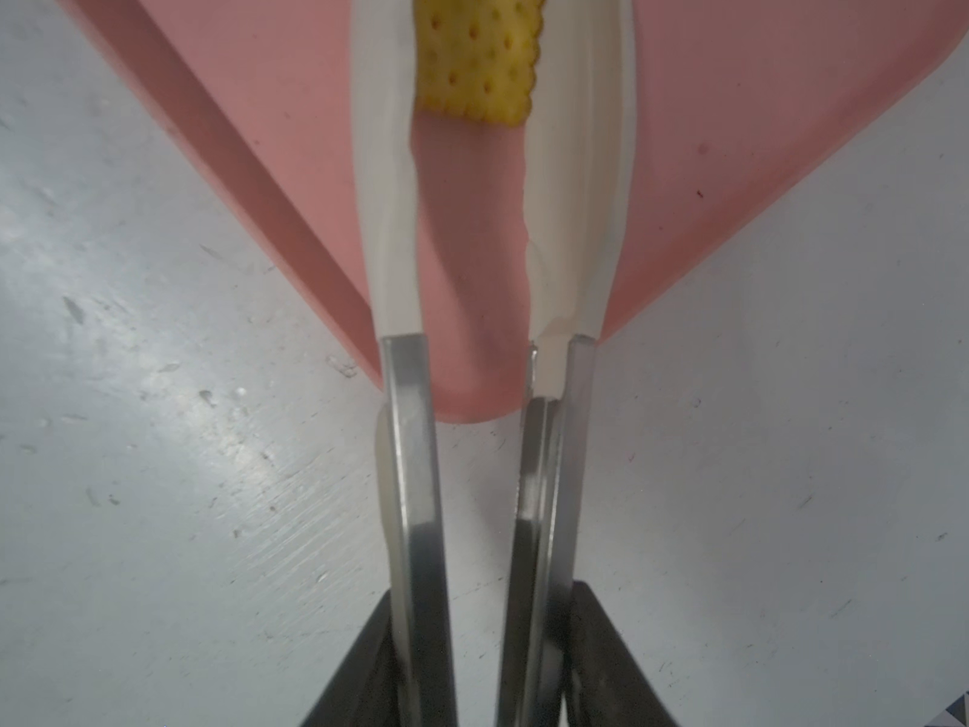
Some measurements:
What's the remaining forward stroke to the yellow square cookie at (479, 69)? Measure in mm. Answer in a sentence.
The forward offset of the yellow square cookie at (479, 69) from the gripper's fingertips along the tool axis is 61 millimeters.
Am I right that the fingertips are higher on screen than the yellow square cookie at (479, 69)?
No.
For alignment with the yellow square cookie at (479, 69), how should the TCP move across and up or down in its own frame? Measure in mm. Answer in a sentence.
The sideways and vertical offset from the gripper's axis to the yellow square cookie at (479, 69) is 1 millimeter right and 106 millimeters up.
